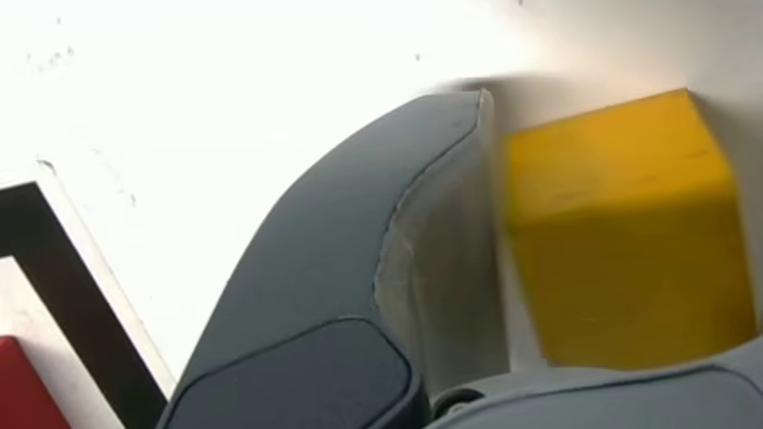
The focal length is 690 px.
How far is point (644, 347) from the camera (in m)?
0.127
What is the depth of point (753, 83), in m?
0.148
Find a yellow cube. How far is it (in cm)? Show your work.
Position in the image: (632, 232)
Endpoints: (516, 264), (740, 211)
Apparent size = sqrt((740 - 516)^2 + (264 - 211)^2) = 230 px
Actual size ≈ 3.9 cm
Distance = focal length * actual size / apparent size = 690 * 3.9 / 230 = 11.7 cm
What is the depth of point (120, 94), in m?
0.157
